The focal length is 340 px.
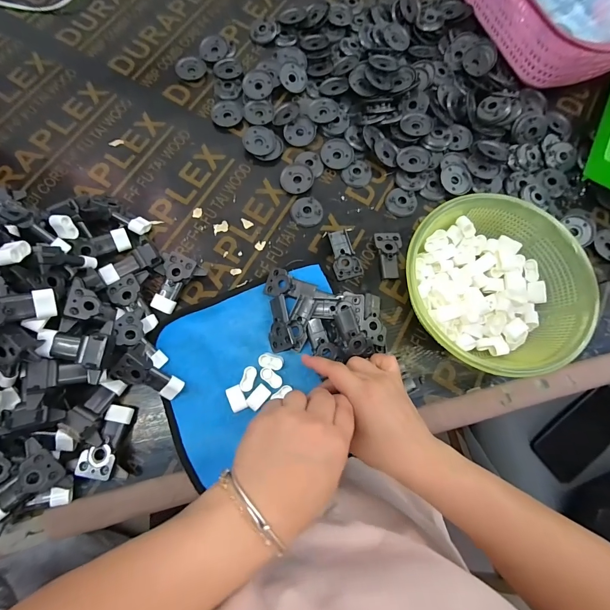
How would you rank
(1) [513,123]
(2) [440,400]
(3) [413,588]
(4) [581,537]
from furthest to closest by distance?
1. (1) [513,123]
2. (2) [440,400]
3. (4) [581,537]
4. (3) [413,588]

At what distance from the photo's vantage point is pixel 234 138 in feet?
1.478

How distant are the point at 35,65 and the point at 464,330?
673 mm

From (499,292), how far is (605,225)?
201mm

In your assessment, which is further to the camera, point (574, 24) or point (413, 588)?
point (574, 24)

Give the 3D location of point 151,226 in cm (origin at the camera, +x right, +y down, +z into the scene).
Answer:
(-18.9, -9.7, 40.4)

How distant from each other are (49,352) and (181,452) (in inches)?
6.14

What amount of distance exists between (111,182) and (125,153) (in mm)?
47

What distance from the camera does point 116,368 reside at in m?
0.329

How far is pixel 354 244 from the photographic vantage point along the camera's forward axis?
421 millimetres

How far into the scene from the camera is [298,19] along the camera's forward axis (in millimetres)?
499

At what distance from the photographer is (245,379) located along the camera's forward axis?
0.361m

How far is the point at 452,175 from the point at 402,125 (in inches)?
3.82

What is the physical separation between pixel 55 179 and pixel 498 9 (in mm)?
649

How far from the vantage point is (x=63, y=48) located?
1.516ft

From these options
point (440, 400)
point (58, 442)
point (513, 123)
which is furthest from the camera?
point (513, 123)

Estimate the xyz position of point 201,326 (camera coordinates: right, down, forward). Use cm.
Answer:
(-11.5, 2.3, 36.9)

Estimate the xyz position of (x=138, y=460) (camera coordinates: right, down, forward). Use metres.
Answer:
(-0.172, 0.159, 0.348)

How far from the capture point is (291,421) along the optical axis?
255 millimetres

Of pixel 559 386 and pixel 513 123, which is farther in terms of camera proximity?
pixel 513 123

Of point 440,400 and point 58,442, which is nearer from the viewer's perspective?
point 58,442

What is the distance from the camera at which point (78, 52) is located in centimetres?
46.2

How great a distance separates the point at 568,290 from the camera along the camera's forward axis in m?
0.380
